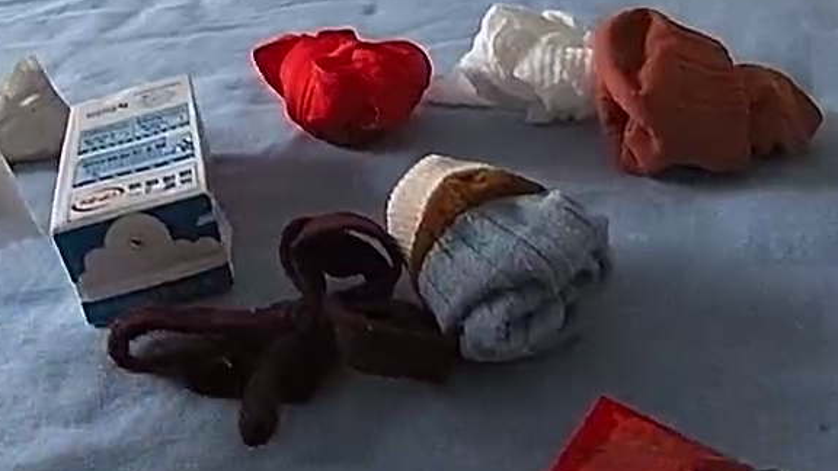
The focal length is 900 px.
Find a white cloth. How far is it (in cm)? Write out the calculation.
Pixel: (530, 57)
Edges: (511, 112), (525, 7)
Size in the image = sqrt((525 - 511)^2 + (112 - 7)^2) = 106 px
Physical size ≈ 4.3 cm
Distance = focal length * physical size / size in the image = 900 * 4.3 / 106 = 36.5 cm
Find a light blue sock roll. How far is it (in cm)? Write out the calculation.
Pixel: (495, 255)
Edges: (389, 196), (577, 315)
Size in the image = sqrt((577 - 389)^2 + (315 - 196)^2) = 222 px
Physical size ≈ 6.0 cm
Distance = focal length * physical size / size in the image = 900 * 6.0 / 222 = 24.3 cm
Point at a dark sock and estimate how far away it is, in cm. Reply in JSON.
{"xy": [277, 345], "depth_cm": 23.8}
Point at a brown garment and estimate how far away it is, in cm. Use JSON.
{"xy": [694, 98], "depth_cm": 28.9}
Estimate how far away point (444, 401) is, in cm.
23.0
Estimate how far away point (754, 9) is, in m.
0.437
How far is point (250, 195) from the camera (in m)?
0.337
